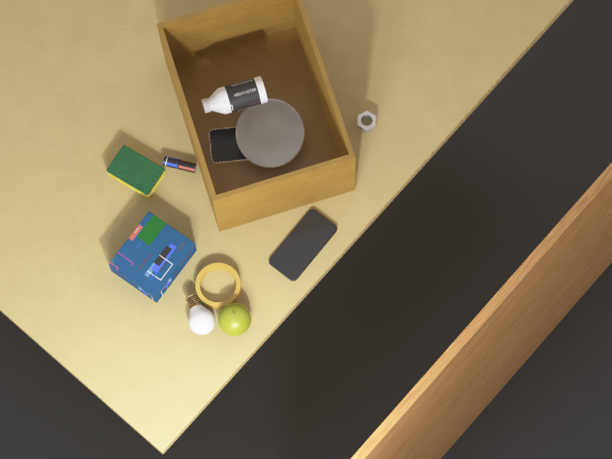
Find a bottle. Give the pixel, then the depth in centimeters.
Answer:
[236,96], 443.7 centimeters

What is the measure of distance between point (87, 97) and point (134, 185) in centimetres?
23.6

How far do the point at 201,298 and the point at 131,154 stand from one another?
1.138 feet

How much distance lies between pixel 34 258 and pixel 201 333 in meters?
0.395

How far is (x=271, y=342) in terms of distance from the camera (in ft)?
17.672

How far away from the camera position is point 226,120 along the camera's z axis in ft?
14.952

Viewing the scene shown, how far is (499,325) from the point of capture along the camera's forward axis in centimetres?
434.2

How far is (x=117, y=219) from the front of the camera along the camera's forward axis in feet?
14.777

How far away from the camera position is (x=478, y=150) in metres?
5.517

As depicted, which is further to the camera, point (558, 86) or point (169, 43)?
point (558, 86)

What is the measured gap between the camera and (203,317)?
4385mm

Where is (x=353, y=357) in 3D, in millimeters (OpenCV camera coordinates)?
(120, 322, 5371)

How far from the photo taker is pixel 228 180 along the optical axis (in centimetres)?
452.0

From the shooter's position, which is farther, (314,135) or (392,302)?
(392,302)

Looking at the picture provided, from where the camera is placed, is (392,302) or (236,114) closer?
(236,114)

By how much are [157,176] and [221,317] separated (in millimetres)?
341

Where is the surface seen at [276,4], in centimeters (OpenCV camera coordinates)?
(-6.1, -47.0, 446.2)

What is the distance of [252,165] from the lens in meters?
4.528
